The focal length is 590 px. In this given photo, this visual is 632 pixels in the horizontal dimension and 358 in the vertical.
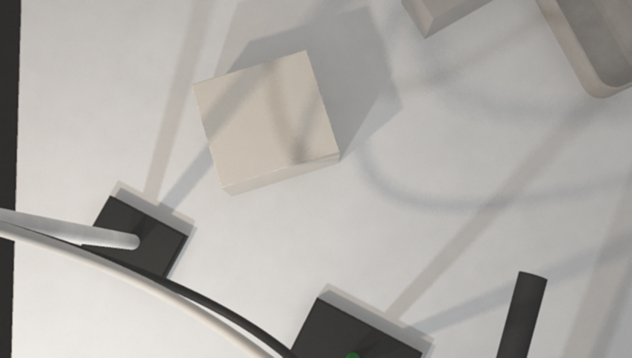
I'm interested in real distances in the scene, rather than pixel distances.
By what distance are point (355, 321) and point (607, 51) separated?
0.374 meters

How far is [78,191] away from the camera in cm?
59.0

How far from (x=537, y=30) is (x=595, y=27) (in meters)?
0.058

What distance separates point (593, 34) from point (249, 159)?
0.376 metres

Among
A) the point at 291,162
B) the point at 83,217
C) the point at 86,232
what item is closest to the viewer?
the point at 86,232

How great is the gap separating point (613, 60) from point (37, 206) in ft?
1.969

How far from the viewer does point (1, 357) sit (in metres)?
1.383

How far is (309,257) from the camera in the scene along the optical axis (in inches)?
22.71

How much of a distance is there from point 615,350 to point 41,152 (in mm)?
595

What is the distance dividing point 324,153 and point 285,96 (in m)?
0.064

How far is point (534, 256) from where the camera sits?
22.59 inches

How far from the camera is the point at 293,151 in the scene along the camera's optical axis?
0.530 meters

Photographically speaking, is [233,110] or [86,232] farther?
[233,110]

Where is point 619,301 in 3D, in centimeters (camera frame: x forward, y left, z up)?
(56.6, -29.2, -11.8)

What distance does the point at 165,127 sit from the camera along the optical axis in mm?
600

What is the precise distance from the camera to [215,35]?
0.614 meters

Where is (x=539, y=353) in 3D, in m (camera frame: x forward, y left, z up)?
(0.560, -0.212, -0.165)

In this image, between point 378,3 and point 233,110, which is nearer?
point 233,110

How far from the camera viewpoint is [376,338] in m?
0.549

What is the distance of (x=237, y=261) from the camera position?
22.73 inches

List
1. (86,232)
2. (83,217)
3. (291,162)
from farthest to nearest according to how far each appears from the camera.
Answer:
(83,217), (291,162), (86,232)

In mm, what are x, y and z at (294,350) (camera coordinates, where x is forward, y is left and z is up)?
(549, 20, -160)

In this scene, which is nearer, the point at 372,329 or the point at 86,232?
the point at 86,232
